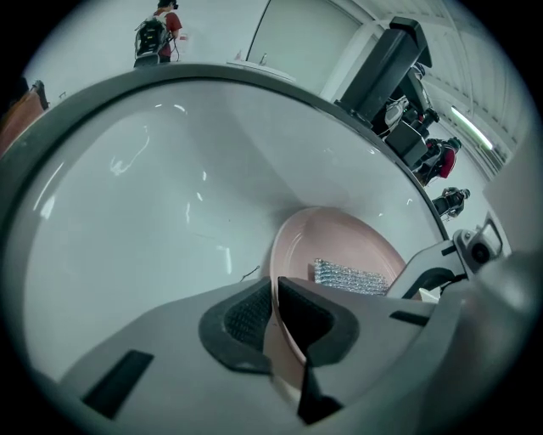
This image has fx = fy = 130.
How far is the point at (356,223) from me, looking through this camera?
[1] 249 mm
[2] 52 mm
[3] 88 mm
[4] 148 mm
[4]
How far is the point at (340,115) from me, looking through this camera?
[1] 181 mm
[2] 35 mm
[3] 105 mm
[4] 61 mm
[3]
